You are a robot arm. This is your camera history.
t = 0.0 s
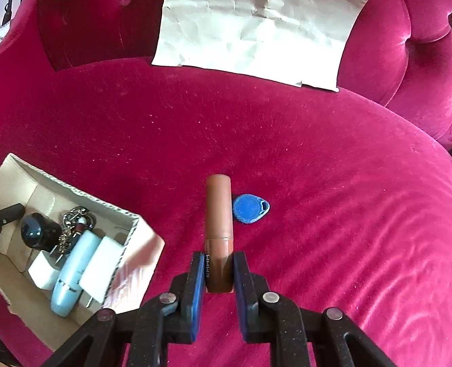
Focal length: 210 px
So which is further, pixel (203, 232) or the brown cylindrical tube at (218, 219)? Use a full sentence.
Of pixel (203, 232) and the brown cylindrical tube at (218, 219), the camera is farther from pixel (203, 232).
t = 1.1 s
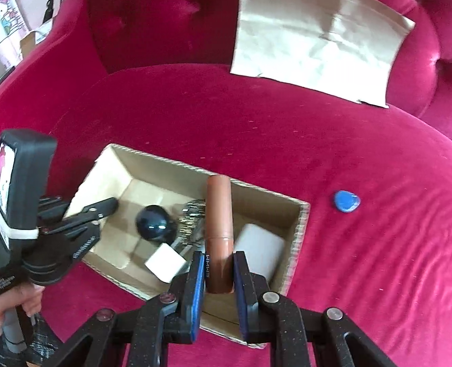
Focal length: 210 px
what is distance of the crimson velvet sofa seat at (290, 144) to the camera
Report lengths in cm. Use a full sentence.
From where the picture was taken, the crimson velvet sofa seat at (290, 144) is about 26.7 centimetres away.
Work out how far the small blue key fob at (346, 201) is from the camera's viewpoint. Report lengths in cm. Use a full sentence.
The camera is separated from the small blue key fob at (346, 201) by 22.0 centimetres.
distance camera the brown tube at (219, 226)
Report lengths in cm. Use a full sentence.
Measured from the camera, the brown tube at (219, 226) is 11.2 centimetres away.
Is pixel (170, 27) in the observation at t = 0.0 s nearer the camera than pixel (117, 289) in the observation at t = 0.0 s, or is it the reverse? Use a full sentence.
Looking at pixel (170, 27) in the observation at t = 0.0 s and pixel (117, 289) in the observation at t = 0.0 s, what sits nearer the lens is pixel (117, 289) in the observation at t = 0.0 s.
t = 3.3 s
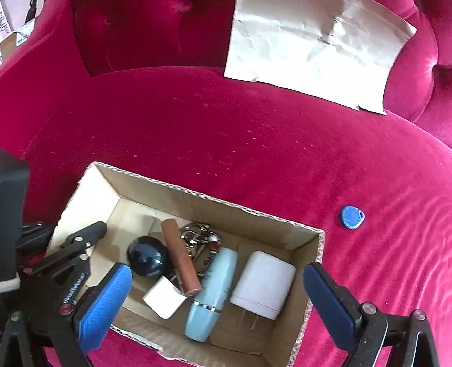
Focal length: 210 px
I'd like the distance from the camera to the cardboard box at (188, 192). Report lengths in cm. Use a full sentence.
The distance from the camera to the cardboard box at (188, 192) comes out to 15.2 centimetres.
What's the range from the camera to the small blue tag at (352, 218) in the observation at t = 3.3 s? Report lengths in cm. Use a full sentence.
The small blue tag at (352, 218) in the observation at t = 3.3 s lies at roughly 20.7 centimetres from the camera.
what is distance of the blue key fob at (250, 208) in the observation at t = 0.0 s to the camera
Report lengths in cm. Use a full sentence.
From the lens, the blue key fob at (250, 208) in the observation at t = 0.0 s is about 18.7 centimetres away.
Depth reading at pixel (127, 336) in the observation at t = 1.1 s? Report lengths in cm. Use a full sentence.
The distance between the lens and pixel (127, 336) in the observation at t = 1.1 s is 5.3 centimetres.
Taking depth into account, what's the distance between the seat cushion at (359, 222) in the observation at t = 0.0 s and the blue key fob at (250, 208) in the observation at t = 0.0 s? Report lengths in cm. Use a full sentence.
The Euclidean distance from the seat cushion at (359, 222) in the observation at t = 0.0 s to the blue key fob at (250, 208) in the observation at t = 0.0 s measures 12.2 centimetres.
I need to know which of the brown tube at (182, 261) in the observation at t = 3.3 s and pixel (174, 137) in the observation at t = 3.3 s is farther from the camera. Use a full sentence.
Of the pair the brown tube at (182, 261) in the observation at t = 3.3 s and pixel (174, 137) in the observation at t = 3.3 s, the one farther out is pixel (174, 137) in the observation at t = 3.3 s.
